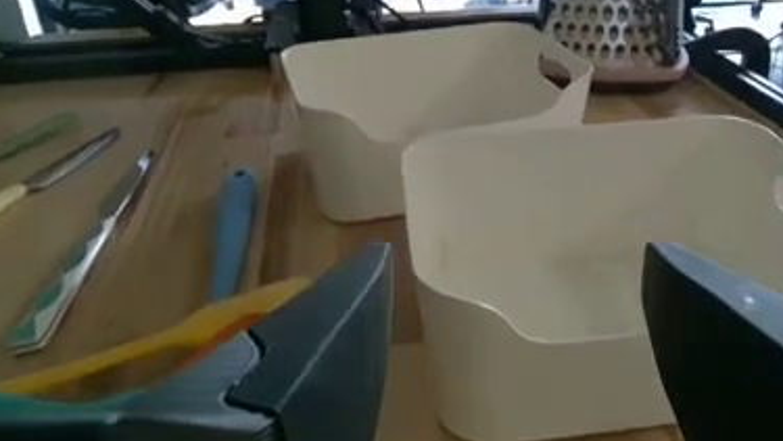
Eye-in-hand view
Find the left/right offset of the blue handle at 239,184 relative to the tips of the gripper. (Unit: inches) Just about 6.4 inches to the left.
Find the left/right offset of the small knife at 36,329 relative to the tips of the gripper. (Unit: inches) Just about 8.7 inches to the left.
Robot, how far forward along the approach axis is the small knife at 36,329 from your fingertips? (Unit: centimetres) About 18.3 centimetres, forward only.
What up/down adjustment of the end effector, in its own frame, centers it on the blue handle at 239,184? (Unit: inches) It's 5.0 inches down.
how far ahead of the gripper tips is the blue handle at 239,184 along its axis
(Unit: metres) About 0.322 metres along the axis.
